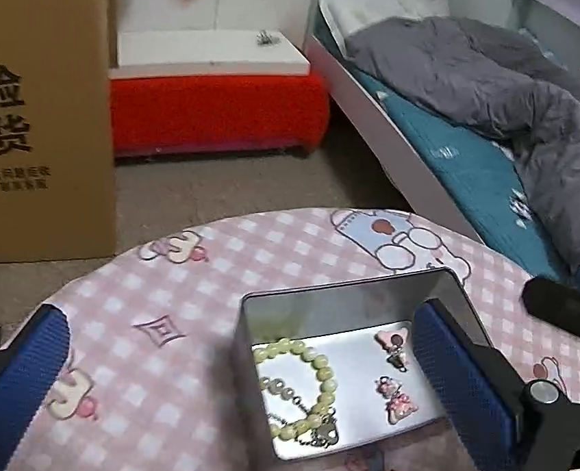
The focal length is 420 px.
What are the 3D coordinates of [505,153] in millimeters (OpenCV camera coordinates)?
(645, -224, 1121)

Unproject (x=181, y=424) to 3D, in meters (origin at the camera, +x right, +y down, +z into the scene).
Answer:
(-0.061, 0.115, 0.230)

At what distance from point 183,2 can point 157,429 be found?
4.792 ft

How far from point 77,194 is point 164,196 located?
1.295 ft

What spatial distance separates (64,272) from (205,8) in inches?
40.73

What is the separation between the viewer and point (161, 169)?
4.601ft

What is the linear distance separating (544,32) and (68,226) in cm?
219.3

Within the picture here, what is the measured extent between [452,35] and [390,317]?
138.2cm

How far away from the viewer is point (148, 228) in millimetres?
1222

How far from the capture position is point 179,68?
1.19m

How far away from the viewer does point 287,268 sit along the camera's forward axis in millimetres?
328

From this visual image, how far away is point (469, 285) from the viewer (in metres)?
0.35

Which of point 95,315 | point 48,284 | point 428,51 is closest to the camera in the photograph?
point 95,315

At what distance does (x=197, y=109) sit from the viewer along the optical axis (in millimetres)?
1261

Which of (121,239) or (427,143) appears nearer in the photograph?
(427,143)

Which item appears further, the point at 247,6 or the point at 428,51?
the point at 247,6

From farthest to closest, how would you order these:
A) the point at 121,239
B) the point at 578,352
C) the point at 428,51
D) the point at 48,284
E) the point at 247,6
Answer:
the point at 247,6 → the point at 428,51 → the point at 121,239 → the point at 48,284 → the point at 578,352

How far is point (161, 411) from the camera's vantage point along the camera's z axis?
23.2cm

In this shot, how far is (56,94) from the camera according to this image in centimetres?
73.8

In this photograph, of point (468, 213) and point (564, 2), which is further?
point (564, 2)

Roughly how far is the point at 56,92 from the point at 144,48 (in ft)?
1.91

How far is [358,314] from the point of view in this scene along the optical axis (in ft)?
0.91

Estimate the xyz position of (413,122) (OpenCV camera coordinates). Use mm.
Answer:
(349, -306, 1116)
